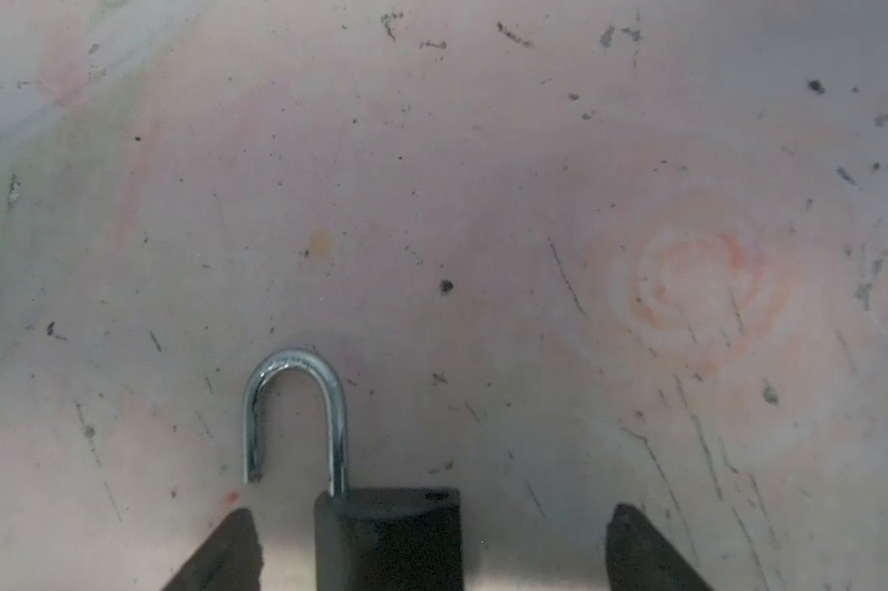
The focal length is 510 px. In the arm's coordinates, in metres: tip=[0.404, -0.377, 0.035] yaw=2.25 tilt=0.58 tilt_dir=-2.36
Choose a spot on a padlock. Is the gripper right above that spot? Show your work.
Padlock: at (389, 533)
Going straight down, the gripper lands at: (427, 499)
Gap right in the image: about -0.008 m
Gap up in the image: about -0.007 m
Image right, in the arm's axes = (cos(yaw), sin(yaw)) = (cos(2.25), sin(2.25)) = (-0.628, 0.778)
Image up, in the arm's axes = (-sin(yaw), cos(yaw)) = (-0.778, -0.628)
Move = gap right * image right + gap up * image up = -0.008 * (-0.628, 0.778) + (-0.007) * (-0.778, -0.628) = (0.010, -0.002) m
Goal = tip + move = (0.404, -0.377) + (0.010, -0.002) = (0.414, -0.379) m
Length of the move = sqrt(0.010^2 + (-0.002)^2) = 0.010 m
Lined up (within 0.02 m)? 0.010 < 0.02, so yes
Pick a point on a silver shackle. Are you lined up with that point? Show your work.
Silver shackle: at (282, 360)
Going straight down, the gripper lands at: (427, 499)
Gap right in the image: about -0.035 m
Gap up in the image: about 0.026 m
Image right, in the arm's axes = (cos(yaw), sin(yaw)) = (cos(2.25), sin(2.25)) = (-0.628, 0.778)
Image up, in the arm's axes = (-sin(yaw), cos(yaw)) = (-0.778, -0.628)
Move = gap right * image right + gap up * image up = -0.035 * (-0.628, 0.778) + 0.026 * (-0.778, -0.628) = (0.002, -0.044) m
Goal = tip + move = (0.404, -0.377) + (0.002, -0.044) = (0.406, -0.421) m
Length of the move = sqrt(0.002^2 + (-0.044)^2) = 0.044 m
Lined up (within 0.02 m)? 0.044 >= 0.02, so no
